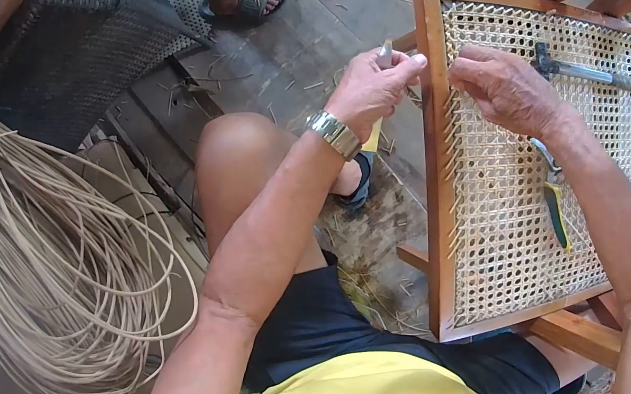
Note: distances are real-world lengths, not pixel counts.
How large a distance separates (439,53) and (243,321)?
0.381 m

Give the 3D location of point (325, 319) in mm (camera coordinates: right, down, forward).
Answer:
(9, 177, 453)

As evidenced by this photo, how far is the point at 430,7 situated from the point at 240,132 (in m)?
0.279

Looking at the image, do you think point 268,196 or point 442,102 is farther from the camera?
point 442,102

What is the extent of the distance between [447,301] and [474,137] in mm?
229

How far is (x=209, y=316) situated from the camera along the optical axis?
0.302 meters

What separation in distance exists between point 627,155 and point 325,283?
543 millimetres

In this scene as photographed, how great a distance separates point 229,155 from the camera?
13.71 inches

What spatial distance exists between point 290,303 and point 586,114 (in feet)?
1.731

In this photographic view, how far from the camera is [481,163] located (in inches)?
14.88

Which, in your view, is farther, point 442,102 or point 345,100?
point 442,102

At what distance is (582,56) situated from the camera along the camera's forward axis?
0.333m

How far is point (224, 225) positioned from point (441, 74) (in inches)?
12.37

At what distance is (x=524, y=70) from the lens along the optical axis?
269 mm

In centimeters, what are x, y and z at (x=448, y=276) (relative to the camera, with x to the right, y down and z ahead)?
(17.6, 11.0, 40.6)

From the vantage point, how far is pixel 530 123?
27.4cm

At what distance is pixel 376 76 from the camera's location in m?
0.305

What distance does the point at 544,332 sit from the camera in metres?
0.407

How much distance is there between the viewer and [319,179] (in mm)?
325

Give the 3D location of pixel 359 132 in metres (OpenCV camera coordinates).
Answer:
(0.044, -0.065, 0.327)
